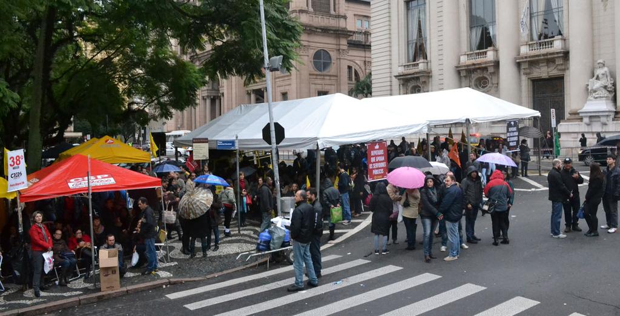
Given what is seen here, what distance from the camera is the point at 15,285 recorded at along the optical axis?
35.7ft

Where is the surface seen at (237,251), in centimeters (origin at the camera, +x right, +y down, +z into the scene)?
(-180, 230, 1312)

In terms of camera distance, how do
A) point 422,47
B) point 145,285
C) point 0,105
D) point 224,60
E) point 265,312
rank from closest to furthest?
point 265,312, point 145,285, point 0,105, point 224,60, point 422,47

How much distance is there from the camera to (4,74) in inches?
790

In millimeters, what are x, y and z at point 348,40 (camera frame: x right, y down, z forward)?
(4329, -13158, 59938)

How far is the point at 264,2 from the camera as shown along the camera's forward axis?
17.7 metres

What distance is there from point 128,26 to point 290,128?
25.9ft

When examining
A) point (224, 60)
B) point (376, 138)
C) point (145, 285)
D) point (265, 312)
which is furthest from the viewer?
point (224, 60)

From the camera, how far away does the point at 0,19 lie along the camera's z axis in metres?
13.0

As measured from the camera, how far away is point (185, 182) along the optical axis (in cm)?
1705

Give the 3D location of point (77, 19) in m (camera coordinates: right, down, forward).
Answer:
(-8.44, -5.04, 19.34)

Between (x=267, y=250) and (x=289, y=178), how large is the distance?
26.0ft

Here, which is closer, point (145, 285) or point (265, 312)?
point (265, 312)

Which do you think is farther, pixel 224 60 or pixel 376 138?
pixel 224 60

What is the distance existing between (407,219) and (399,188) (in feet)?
3.80

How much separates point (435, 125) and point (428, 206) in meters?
9.21

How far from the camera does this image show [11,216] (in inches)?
464

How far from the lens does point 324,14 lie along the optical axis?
5603cm

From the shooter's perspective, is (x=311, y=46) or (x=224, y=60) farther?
(x=311, y=46)

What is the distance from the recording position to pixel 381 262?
11.2 metres

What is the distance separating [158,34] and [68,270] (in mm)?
12538

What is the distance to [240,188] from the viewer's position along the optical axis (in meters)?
16.4

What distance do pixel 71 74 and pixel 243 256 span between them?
15392 mm
